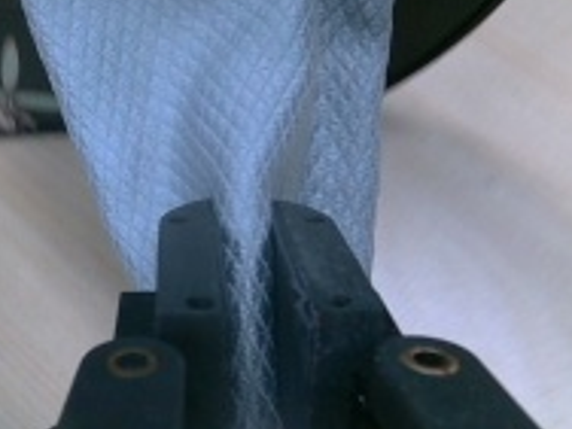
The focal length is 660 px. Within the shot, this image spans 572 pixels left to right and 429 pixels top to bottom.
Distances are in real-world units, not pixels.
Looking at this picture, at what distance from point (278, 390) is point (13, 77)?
0.119 m

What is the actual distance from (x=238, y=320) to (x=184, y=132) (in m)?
0.030

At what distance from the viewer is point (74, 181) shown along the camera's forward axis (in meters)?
0.188

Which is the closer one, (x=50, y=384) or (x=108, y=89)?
(x=108, y=89)

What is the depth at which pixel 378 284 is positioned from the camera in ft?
0.602

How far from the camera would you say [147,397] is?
2.46 inches

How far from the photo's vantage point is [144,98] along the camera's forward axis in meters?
0.105

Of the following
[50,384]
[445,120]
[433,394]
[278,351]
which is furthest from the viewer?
[445,120]

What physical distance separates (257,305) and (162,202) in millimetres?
22

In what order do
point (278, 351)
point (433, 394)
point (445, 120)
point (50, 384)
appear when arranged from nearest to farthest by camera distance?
1. point (433, 394)
2. point (278, 351)
3. point (50, 384)
4. point (445, 120)

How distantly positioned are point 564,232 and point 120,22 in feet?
0.450

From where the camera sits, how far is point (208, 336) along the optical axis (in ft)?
0.247

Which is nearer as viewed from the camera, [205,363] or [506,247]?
[205,363]

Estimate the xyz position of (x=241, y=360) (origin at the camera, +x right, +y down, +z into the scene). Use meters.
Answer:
(-0.006, 0.020, 0.092)

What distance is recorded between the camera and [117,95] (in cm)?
10.6

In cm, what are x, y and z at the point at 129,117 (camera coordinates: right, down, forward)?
(-2.5, -1.6, 10.5)

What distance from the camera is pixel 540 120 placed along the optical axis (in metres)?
0.200

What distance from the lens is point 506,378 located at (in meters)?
0.178

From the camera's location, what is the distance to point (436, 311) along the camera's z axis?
18.2 centimetres

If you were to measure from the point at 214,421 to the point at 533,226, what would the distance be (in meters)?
0.137

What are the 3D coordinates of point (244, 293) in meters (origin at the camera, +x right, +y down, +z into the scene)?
(-0.006, 0.011, 0.093)

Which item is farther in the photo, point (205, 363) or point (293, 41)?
point (293, 41)

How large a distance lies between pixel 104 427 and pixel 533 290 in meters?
0.151
